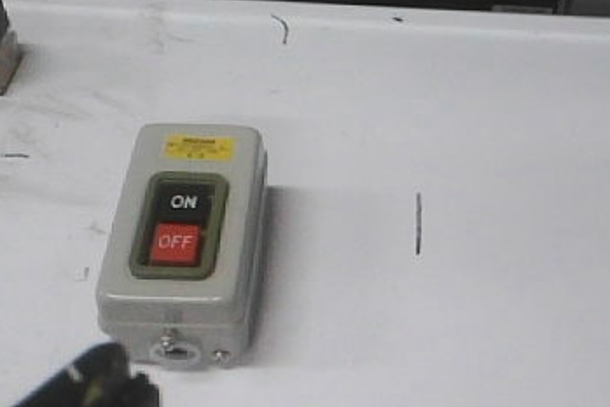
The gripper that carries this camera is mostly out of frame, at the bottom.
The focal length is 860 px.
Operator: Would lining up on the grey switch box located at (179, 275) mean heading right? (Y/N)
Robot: N
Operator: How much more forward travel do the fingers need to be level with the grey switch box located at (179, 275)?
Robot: 202 millimeters
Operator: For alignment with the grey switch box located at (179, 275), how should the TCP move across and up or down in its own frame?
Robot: 93 millimeters left / 88 millimeters down
